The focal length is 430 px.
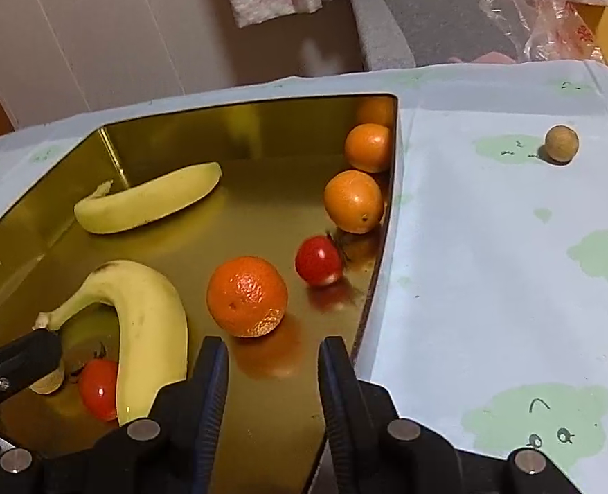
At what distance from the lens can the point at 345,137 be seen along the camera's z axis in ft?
1.028

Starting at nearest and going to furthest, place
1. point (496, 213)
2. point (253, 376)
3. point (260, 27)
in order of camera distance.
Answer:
point (253, 376), point (496, 213), point (260, 27)

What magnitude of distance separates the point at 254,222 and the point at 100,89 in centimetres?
137.9

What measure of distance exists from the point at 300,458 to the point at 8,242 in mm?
272

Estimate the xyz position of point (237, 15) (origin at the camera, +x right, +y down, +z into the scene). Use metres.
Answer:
(-0.160, -0.583, 0.946)

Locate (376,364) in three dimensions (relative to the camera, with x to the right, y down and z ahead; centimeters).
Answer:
(3.4, 5.4, 19.0)

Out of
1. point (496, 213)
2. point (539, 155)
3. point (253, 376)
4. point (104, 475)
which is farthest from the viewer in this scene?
point (539, 155)

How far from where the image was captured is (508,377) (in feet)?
0.553

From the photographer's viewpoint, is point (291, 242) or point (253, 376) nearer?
point (253, 376)

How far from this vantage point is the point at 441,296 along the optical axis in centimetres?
21.1

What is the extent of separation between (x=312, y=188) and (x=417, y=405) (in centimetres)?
17.6

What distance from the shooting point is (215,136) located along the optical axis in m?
0.342

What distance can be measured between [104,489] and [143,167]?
0.360 meters

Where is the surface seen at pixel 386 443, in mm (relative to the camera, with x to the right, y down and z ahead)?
(17, 41, 80)

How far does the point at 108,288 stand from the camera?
21.8cm

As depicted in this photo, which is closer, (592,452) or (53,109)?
(592,452)

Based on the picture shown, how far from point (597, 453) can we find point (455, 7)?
0.936 m

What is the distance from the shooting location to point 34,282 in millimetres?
282

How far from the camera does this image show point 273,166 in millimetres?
332

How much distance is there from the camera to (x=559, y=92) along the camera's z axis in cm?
33.3

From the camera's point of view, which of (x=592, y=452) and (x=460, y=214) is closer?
(x=592, y=452)

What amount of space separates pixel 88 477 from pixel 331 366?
67mm

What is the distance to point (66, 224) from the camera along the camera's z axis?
33.1 cm
